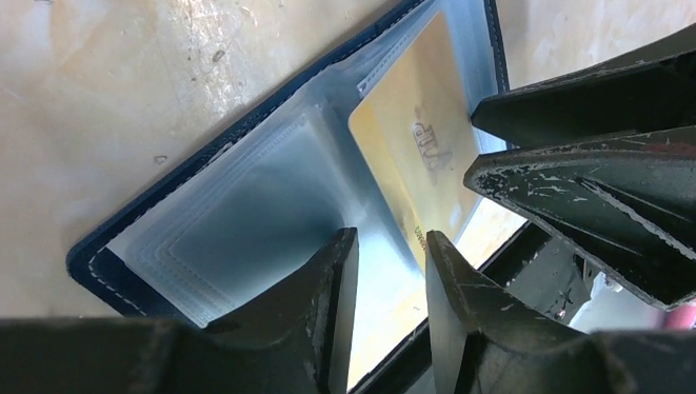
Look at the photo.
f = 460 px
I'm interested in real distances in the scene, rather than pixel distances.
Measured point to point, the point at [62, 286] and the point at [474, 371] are 10 centimeters apart.
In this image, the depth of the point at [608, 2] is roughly 23 centimeters.
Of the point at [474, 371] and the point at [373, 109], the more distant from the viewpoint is the point at [373, 109].
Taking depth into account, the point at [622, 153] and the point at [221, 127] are 11 centimeters apart.
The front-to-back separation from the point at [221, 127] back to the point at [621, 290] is 32 centimeters.
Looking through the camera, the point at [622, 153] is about 12 centimeters away.
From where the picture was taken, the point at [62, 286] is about 11 centimeters away.
